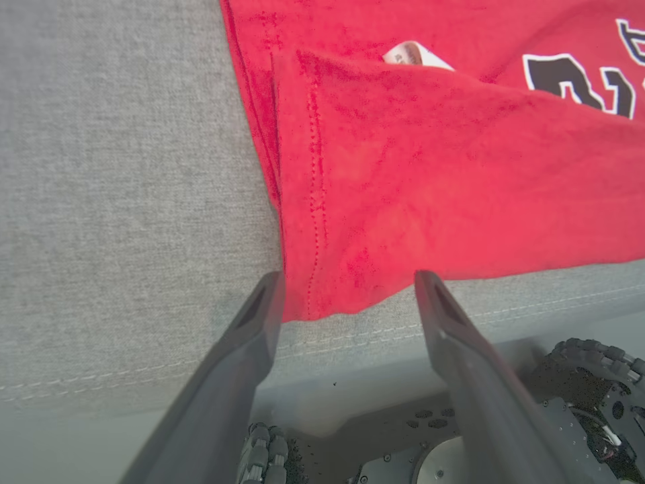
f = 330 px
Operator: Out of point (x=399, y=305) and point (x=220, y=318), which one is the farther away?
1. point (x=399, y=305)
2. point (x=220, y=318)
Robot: 1
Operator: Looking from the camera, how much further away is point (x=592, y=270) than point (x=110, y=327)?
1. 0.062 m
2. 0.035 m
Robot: 1
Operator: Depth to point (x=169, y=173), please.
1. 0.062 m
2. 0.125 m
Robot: 2
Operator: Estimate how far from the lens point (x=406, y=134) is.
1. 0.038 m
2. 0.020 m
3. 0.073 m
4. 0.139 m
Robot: 4
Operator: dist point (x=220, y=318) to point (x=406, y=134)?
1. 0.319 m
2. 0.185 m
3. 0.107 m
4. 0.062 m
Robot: 3
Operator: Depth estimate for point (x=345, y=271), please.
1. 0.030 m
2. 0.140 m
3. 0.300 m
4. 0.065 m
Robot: 2
